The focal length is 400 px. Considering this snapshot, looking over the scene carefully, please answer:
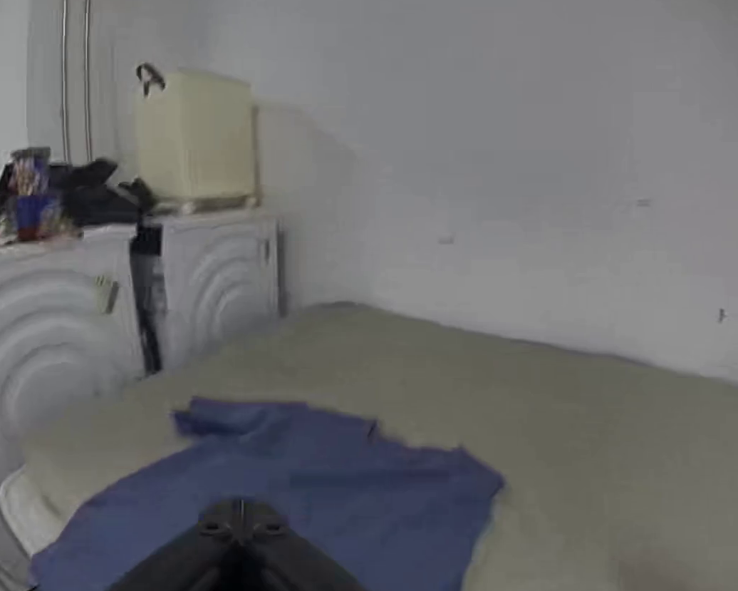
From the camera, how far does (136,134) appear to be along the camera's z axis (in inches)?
48.06

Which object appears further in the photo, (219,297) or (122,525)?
(219,297)

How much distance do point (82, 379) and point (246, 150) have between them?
1034 millimetres

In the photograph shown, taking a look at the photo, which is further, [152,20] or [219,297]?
[152,20]

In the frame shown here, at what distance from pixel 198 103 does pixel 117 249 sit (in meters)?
0.671

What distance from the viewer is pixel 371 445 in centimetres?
59.6

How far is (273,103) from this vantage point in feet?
4.884

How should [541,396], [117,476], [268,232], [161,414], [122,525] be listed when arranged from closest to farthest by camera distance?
[122,525], [117,476], [161,414], [541,396], [268,232]

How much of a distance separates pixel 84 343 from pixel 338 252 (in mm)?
982

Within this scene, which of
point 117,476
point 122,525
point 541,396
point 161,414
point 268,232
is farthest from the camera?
point 268,232

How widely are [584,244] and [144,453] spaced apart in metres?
1.294

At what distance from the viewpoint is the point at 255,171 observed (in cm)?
149.2

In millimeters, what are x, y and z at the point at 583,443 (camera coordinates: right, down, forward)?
(393, 238, 637)

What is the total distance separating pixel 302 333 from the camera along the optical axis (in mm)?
1090

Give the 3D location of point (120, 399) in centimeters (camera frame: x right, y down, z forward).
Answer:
(-46.1, 19.6, 64.1)

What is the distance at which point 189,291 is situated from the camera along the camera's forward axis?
1.030 metres

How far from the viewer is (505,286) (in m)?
1.314

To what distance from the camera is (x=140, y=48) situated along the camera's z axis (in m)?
1.638

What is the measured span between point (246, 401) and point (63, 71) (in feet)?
5.712

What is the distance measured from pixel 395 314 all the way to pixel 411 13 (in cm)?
106.1

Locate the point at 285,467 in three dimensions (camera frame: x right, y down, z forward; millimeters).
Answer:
(-108, 240, 522)

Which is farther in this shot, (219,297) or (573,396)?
(219,297)

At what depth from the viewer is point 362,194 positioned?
1439 millimetres
